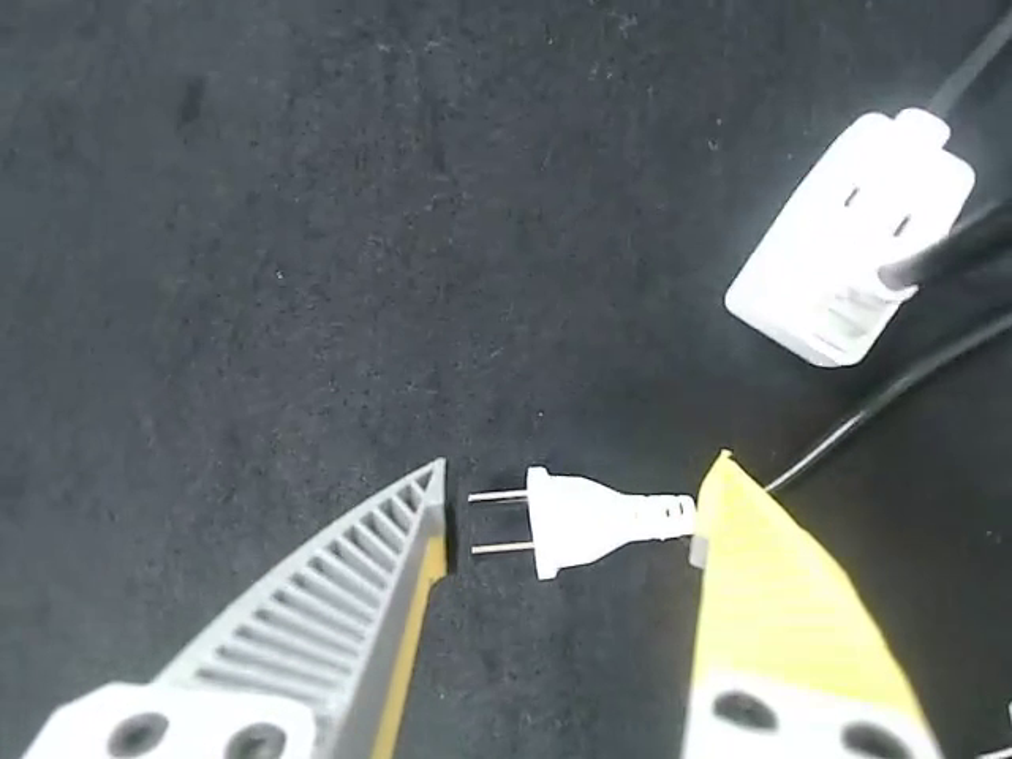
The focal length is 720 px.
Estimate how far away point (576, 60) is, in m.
0.18
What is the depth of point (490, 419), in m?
0.18
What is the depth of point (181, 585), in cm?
18.5
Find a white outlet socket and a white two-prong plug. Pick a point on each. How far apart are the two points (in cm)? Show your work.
White outlet socket: pixel (853, 237), depth ≈ 15.2 cm
White two-prong plug: pixel (584, 524), depth ≈ 16.2 cm
Gap across the image ≈ 8.4 cm
Depth gap = 16.2 - 15.2 = 1.0 cm
Total distance = √(gap across the image² + depth gap²) = √(8.4² + 1.0²) = 8.5 cm
